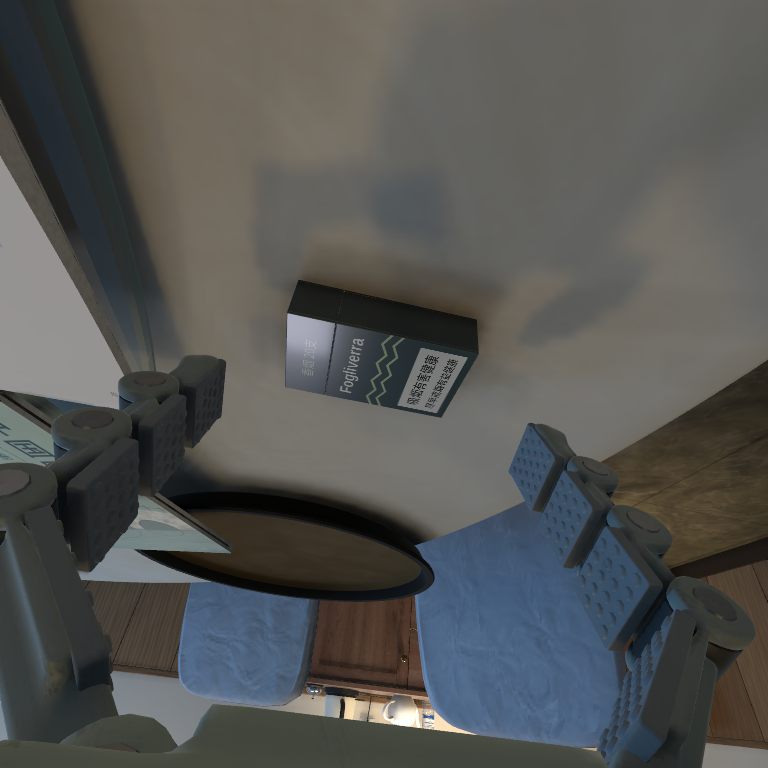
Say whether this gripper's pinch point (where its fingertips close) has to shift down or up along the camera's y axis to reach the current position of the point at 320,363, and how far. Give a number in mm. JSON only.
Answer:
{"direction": "up", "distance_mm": 24}

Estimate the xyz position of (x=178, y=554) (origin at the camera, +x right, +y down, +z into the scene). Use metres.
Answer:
(-0.289, 0.240, 0.584)

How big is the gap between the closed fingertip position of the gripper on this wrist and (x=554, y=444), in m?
0.06

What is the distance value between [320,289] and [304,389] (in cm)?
5.8

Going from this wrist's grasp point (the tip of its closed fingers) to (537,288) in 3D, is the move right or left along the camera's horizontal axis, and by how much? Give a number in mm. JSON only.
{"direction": "right", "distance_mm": 72}

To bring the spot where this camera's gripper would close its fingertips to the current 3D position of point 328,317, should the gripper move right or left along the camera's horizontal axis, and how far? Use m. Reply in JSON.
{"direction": "left", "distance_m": 0.022}

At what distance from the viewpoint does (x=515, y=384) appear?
9.46 inches

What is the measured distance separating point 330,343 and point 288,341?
0.02 meters

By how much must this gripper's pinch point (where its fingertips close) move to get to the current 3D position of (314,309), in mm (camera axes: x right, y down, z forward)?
(-28, -47, 36)

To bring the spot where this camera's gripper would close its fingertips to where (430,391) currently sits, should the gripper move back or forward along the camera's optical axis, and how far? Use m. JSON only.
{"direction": "forward", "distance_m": 0.066}

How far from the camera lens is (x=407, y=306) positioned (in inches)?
7.84

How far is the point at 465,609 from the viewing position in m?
0.88

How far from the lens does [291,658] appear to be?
1061 mm

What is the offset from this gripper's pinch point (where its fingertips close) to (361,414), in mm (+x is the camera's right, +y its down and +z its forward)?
(-12, 6, 131)

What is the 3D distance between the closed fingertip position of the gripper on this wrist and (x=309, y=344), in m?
0.07

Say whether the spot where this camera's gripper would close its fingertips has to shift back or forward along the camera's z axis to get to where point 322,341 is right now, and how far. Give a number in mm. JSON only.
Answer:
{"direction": "forward", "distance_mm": 44}

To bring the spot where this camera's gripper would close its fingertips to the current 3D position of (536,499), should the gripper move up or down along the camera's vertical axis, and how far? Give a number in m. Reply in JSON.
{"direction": "down", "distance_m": 0.024}

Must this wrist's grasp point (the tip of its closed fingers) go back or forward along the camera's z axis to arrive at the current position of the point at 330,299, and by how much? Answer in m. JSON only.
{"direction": "forward", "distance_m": 0.042}

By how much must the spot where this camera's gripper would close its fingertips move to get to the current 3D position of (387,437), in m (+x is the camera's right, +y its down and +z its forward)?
(0.005, 0.025, 0.152)

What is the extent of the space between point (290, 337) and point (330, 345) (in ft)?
0.06
